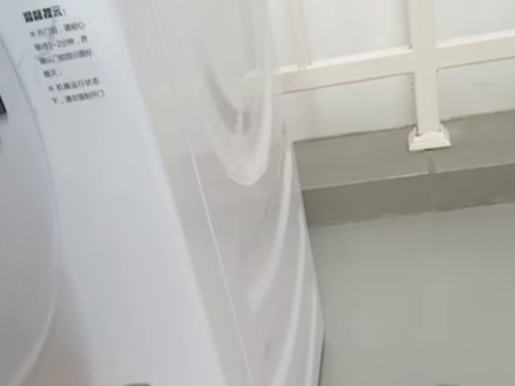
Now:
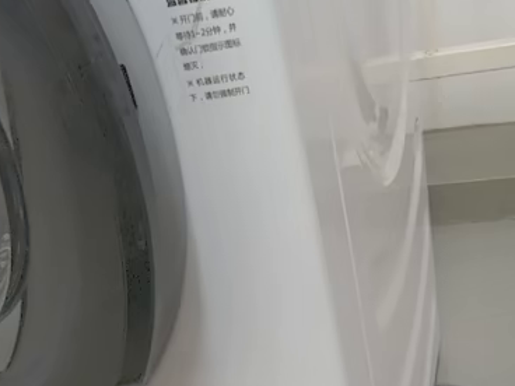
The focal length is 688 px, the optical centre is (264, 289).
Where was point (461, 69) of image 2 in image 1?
[335, 80]
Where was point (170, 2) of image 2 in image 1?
[27, 18]
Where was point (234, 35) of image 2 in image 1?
[86, 46]
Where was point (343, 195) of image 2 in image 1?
[203, 188]
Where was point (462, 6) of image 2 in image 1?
[333, 21]
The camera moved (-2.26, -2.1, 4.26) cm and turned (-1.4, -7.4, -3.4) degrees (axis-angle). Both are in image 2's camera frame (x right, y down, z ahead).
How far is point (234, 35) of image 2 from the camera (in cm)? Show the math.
Same point in image 1: (86, 46)
Lens distortion: small
Without the rotation = (86, 46) rotated by (1.4, 7.4, 3.4) degrees = (192, 25)
Disparity in x = 192 - 234 = -42 px
Pixels from centre = 192 - 264 = -72 px
Depth = (focal length * move right - pixels from centre * move ahead) / disparity = (688 * (-2.26) - (-72) * 4.26) / (-42) = (-1554.88 - (-306.72)) / (-42) = -1248.16 / (-42) = 29.7 cm
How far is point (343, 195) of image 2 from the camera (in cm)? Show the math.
Same point in image 1: (203, 188)
Lens distortion: small
Without the rotation = (203, 188) rotated by (1.4, 7.4, 3.4) degrees = (299, 170)
Disparity in x = 299 - 343 = -44 px
Pixels from centre = 299 - 264 = 35 px
Depth = (focal length * move right - pixels from centre * move ahead) / disparity = (688 * (-2.26) - 35 * 4.26) / (-44) = (-1554.88 - 149.1) / (-44) = -1703.98 / (-44) = 38.7 cm
